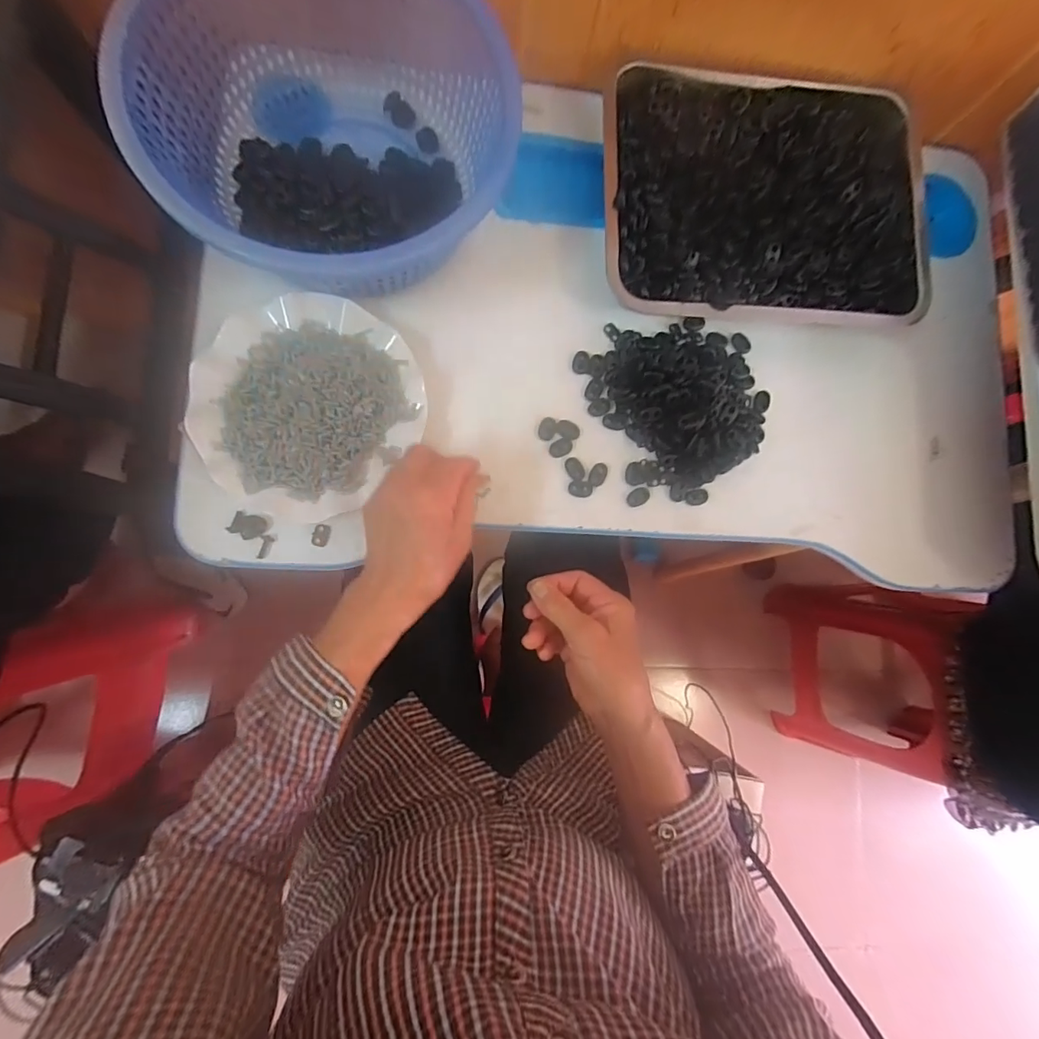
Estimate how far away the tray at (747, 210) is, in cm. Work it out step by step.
Edge pixels: (604, 189), (923, 189)
Real span ≈ 30.2 cm
Span in the image = 923 - 604 = 319 px
Focal length ≈ 480 px
Depth = focal length * real span / span in the image = 480 * 30.2 / 319 = 45.4 cm
